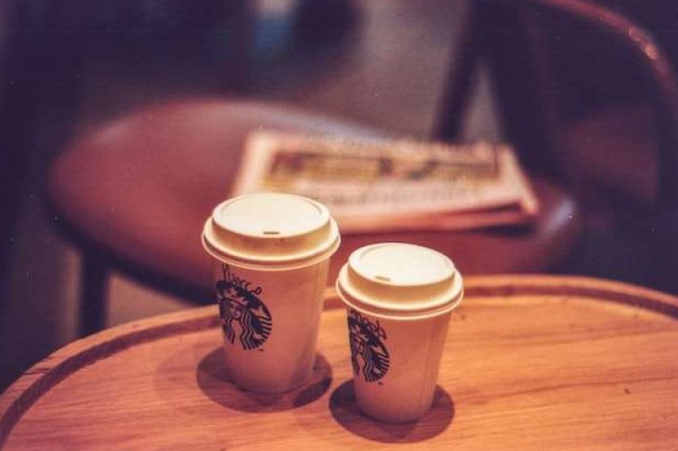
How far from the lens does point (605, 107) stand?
4.87 ft

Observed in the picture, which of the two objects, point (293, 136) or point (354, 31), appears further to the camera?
point (354, 31)

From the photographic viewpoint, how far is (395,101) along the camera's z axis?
271 centimetres

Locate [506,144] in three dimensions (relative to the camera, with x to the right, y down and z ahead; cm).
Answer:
(30, -15, 141)

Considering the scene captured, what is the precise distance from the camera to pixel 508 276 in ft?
2.87

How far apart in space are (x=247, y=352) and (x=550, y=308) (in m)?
0.36

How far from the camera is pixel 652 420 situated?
0.67 m

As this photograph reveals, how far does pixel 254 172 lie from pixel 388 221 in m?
0.22

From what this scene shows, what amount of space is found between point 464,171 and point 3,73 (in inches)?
26.5

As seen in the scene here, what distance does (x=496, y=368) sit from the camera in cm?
73

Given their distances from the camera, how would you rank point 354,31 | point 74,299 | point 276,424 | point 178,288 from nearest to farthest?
point 276,424
point 178,288
point 74,299
point 354,31

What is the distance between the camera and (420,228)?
1098 millimetres

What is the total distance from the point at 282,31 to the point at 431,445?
2566 millimetres

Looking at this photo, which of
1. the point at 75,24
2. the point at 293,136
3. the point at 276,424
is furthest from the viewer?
the point at 75,24

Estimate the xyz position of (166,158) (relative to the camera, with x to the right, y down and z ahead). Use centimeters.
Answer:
(-27, -11, 123)

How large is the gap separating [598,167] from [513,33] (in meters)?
0.28

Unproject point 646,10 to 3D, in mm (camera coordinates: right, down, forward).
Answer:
(602, -422, 1522)

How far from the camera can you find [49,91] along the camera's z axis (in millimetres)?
2190

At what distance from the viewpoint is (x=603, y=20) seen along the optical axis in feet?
3.81

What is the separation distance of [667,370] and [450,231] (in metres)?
0.41

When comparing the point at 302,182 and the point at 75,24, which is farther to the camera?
the point at 75,24

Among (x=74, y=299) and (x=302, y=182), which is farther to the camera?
(x=74, y=299)

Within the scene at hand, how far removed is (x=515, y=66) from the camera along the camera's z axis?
4.39 ft
